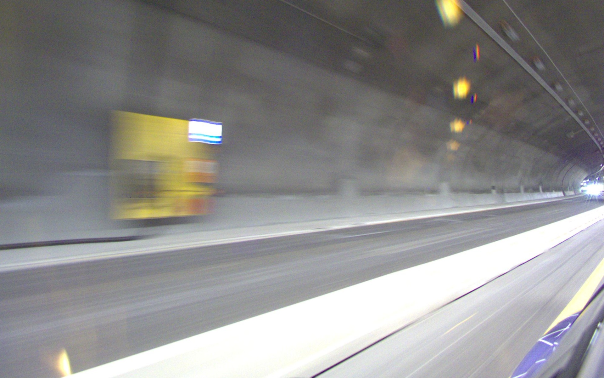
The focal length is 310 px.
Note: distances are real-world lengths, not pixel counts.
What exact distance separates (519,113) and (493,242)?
17768 mm

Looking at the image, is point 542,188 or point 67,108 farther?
point 542,188

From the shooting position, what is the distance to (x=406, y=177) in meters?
17.4

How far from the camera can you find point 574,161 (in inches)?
1933

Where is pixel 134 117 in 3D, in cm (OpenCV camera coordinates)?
(-399, -159, 765)

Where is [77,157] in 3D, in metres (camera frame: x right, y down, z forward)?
(-5.37, -0.66, 7.61)

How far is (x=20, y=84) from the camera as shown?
670 cm

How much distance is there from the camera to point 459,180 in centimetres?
2215

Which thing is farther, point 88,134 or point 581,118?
point 581,118

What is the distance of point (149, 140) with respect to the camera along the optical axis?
7.93 meters

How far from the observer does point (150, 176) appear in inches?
309

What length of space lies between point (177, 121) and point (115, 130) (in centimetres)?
154

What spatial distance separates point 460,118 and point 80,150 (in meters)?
18.5

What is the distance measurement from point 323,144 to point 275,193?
302 centimetres

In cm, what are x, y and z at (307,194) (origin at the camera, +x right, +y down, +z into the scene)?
(39, 35, 1247)

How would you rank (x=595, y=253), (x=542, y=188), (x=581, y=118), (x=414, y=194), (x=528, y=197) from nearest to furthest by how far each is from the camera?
(x=595, y=253) < (x=414, y=194) < (x=581, y=118) < (x=528, y=197) < (x=542, y=188)

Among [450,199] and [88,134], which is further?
[450,199]

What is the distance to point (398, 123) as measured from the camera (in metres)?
15.3

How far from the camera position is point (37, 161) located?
7156 millimetres

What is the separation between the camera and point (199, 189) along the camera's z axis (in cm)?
888

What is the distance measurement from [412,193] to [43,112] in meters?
16.3

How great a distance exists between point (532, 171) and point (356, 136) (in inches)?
1264

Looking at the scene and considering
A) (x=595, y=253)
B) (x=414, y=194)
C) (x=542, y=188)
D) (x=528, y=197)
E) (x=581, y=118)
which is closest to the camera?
(x=595, y=253)
